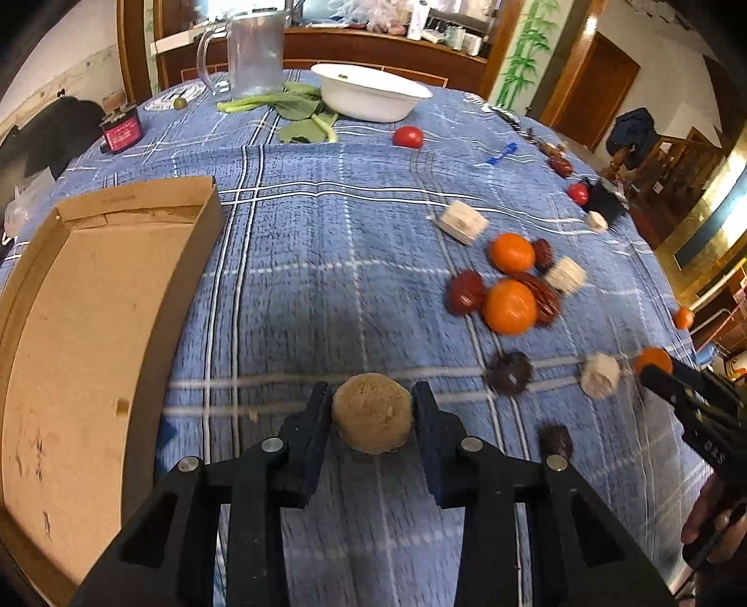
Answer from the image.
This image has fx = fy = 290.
the round tan chunk est. width = 3cm
farther from viewpoint the round tan chunk vs the white bowl = The white bowl
